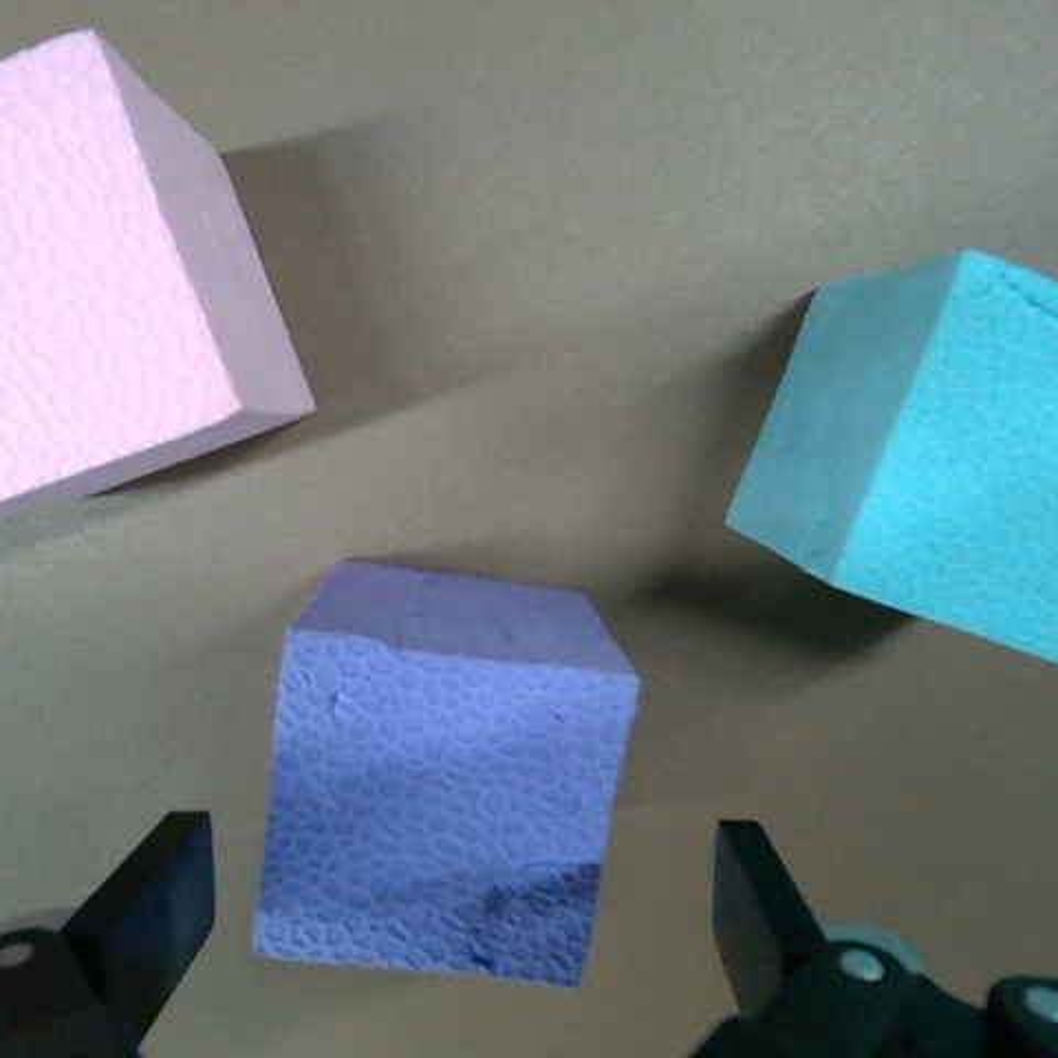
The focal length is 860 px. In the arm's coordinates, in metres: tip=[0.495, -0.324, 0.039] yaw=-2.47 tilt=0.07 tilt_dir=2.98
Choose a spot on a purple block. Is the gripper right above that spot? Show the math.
Purple block: pixel (446, 761)
Where the gripper would land: (464, 861)
Offset right in the image ~ -0.002 m
Offset up in the image ~ 0.027 m
Image right, in the arm's axes = (cos(yaw), sin(yaw)) = (cos(-2.47), sin(-2.47)) = (-0.783, -0.622)
Image up, in the arm's axes = (-sin(yaw), cos(yaw)) = (0.622, -0.783)
Move = offset right * image right + offset up * image up = -0.002 * (-0.783, -0.622) + 0.027 * (0.622, -0.783) = (0.018, -0.020) m
New position = tip + move = (0.495, -0.324) + (0.018, -0.020) = (0.513, -0.344) m
Length of the move = sqrt(0.018**2 + (-0.020)**2) = 0.027 m
Lined up (within 0.02 m)? 0.027 >= 0.02, so no
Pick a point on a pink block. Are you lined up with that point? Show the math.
Pink block: pixel (29, 276)
Where the gripper would land: (464, 861)
Offset right in the image ~ -0.062 m
Offset up in the image ~ 0.107 m
Image right, in the arm's axes = (cos(yaw), sin(yaw)) = (cos(-2.47), sin(-2.47)) = (-0.783, -0.622)
Image up, in the arm's axes = (-sin(yaw), cos(yaw)) = (0.622, -0.783)
Move = offset right * image right + offset up * image up = -0.062 * (-0.783, -0.622) + 0.107 * (0.622, -0.783) = (0.115, -0.045) m
New position = tip + move = (0.495, -0.324) + (0.115, -0.045) = (0.610, -0.369) m
Length of the move = sqrt(0.115**2 + (-0.045)**2) = 0.123 m
Lined up (within 0.02 m)? 0.123 >= 0.02, so no
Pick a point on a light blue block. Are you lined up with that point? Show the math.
Light blue block: pixel (986, 455)
Where the gripper would land: (464, 861)
Offset right in the image ~ 0.088 m
Offset up in the image ~ 0.077 m
Image right, in the arm's axes = (cos(yaw), sin(yaw)) = (cos(-2.47), sin(-2.47)) = (-0.783, -0.622)
Image up, in the arm's axes = (-sin(yaw), cos(yaw)) = (0.622, -0.783)
Move = offset right * image right + offset up * image up = 0.088 * (-0.783, -0.622) + 0.077 * (0.622, -0.783) = (-0.021, -0.115) m
New position = tip + move = (0.495, -0.324) + (-0.021, -0.115) = (0.474, -0.439) m
Length of the move = sqrt((-0.021)**2 + (-0.115)**2) = 0.117 m
Lined up (within 0.02 m)? 0.117 >= 0.02, so no
